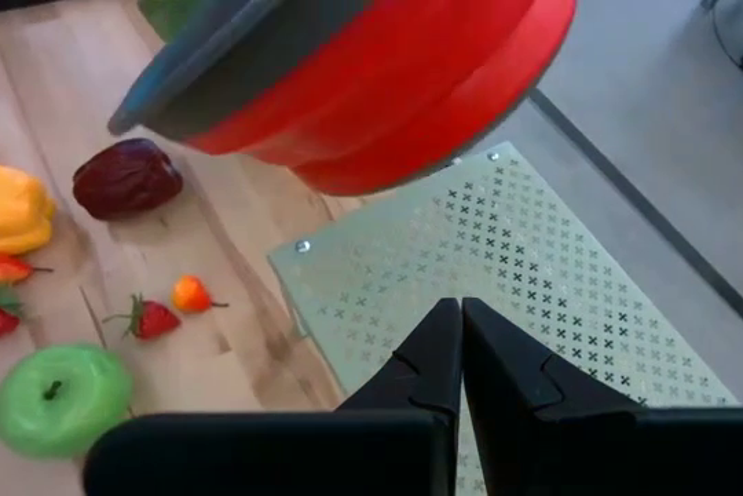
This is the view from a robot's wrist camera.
In a top-to-bottom list of what's in the photo, would the green apple be placed after the pepper at <21, 201>?
=> Yes.
Which gripper side, right or left, should face the green apple for a sideways push, as the camera sees it?
=> Left.
If you pan a magnifier upward starting at the photo's bottom edge, which of the pepper at <21, 201> or the green apple does it pass over first?
=> The green apple.
